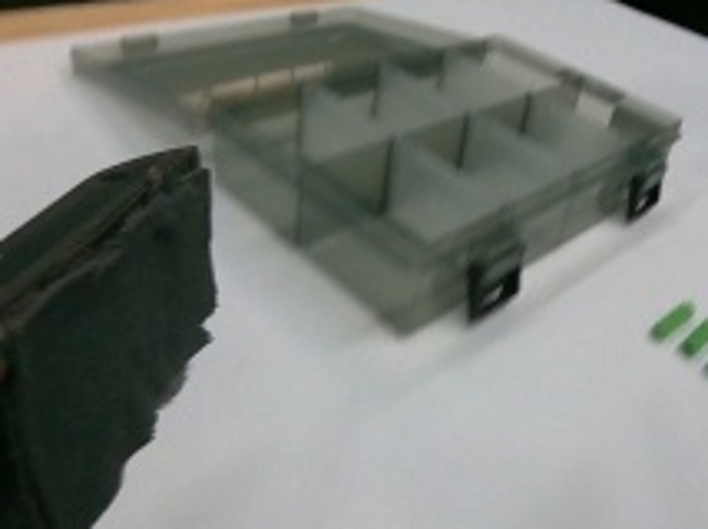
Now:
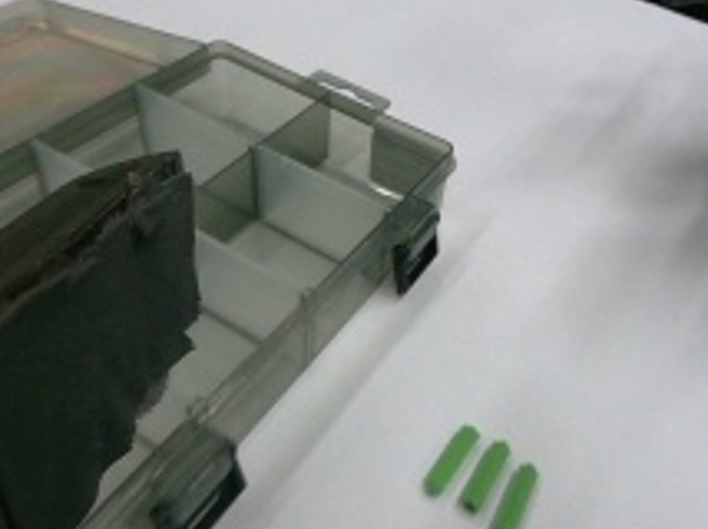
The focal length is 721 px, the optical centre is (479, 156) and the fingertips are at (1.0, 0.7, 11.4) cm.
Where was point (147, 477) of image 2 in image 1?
[459, 239]
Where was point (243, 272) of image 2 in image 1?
[526, 155]
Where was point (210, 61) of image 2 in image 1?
[487, 50]
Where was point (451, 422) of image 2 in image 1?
[674, 298]
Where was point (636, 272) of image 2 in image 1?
out of view
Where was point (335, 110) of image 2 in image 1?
[585, 90]
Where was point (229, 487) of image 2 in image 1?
[510, 286]
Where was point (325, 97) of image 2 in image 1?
[578, 79]
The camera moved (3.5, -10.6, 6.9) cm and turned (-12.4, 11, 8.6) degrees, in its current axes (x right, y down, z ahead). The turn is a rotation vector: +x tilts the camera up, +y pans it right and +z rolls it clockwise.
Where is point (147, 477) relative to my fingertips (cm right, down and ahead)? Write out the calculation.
Match in image 1: (459, 239)
Lens distortion: small
Corrected for the turn = (459, 239) rotated by (12.4, -11, -8.6) degrees = (319, 95)
Parallax in y = 95 - 477 = -382 px
Pixels from centre = 95 - 156 = -61 px
Depth = (focal length * move down - pixels from centre * move ahead) / parallax = (721 * (-10.6) - (-61) * 6.9) / (-382) = (-7642.6 - (-420.9)) / (-382) = -7221.7 / (-382) = 18.9 cm
Right of the camera = (x - centre x) * depth / focal length = (147 - 479) * 18.9 / 721 = -8.7 cm
Down from the camera = (y - centre y) * depth / focal length = (477 - 156) * 18.9 / 721 = 8.4 cm
Offset = (right, down, depth) - fingertips = (-8.7, 8.4, 18.9) - (1.0, 0.7, 11.4) = (-9.7, 7.7, 7.5) cm
Between the fingers? no
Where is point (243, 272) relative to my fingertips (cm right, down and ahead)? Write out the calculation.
Match in image 1: (526, 155)
Lens distortion: small
Corrected for the turn = (526, 155) rotated by (12.4, -11, -8.6) degrees = (374, -1)
Parallax in y = -1 - 272 = -273 px
Pixels from centre = -1 - 156 = -157 px
Depth = (focal length * move down - pixels from centre * move ahead) / parallax = (721 * (-10.6) - (-157) * 6.9) / (-273) = (-7642.6 - (-1083.3)) / (-273) = -6559.3 / (-273) = 24.0 cm
Right of the camera = (x - centre x) * depth / focal length = (243 - 479) * 24.0 / 721 = -7.9 cm
Down from the camera = (y - centre y) * depth / focal length = (272 - 156) * 24.0 / 721 = 3.9 cm
Offset = (right, down, depth) - fingertips = (-7.9, 3.9, 24.0) - (1.0, 0.7, 11.4) = (-8.9, 3.2, 12.6) cm
Between the fingers? no
